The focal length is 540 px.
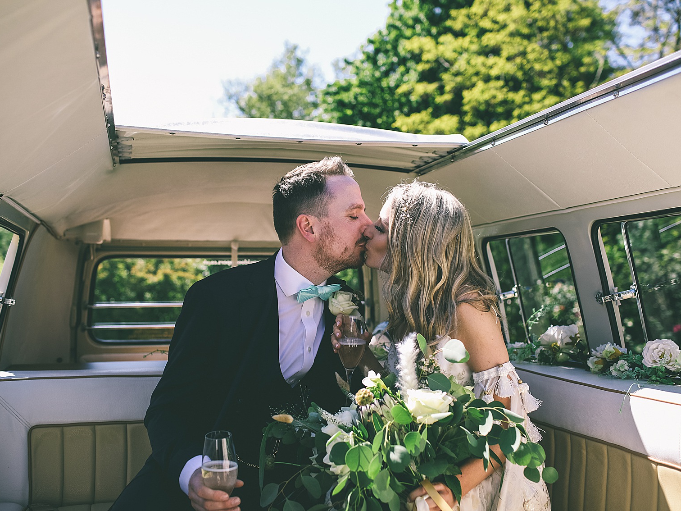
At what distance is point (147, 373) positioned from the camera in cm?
332

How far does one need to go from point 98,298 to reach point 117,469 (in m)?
3.27

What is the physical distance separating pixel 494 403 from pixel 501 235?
7.85 ft

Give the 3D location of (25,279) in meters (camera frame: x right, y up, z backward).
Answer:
(-2.34, -0.18, -4.02)

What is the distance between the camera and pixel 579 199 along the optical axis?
3053mm

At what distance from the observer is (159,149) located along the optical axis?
3.15 metres

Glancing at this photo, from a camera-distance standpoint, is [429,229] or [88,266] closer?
[429,229]

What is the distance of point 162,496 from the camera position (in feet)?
7.71

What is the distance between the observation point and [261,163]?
368 cm

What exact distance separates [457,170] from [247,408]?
1.91 m

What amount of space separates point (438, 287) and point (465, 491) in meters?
0.89

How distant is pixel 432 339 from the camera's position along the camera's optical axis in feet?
8.26

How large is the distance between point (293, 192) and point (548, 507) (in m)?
1.92

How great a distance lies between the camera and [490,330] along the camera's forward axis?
2381 millimetres

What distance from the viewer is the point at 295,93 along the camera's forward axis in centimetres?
2300

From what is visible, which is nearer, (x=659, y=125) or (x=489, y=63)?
(x=659, y=125)

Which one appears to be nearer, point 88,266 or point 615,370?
point 615,370

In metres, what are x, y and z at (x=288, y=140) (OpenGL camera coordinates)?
(-0.27, 0.59, -2.78)

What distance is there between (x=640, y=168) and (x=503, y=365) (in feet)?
3.71

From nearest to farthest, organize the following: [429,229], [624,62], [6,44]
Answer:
[6,44], [429,229], [624,62]

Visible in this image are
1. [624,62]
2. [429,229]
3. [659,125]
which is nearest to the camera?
[659,125]

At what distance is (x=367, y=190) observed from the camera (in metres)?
4.25

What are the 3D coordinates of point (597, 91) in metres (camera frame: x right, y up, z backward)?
(1.01, 0.65, -2.11)
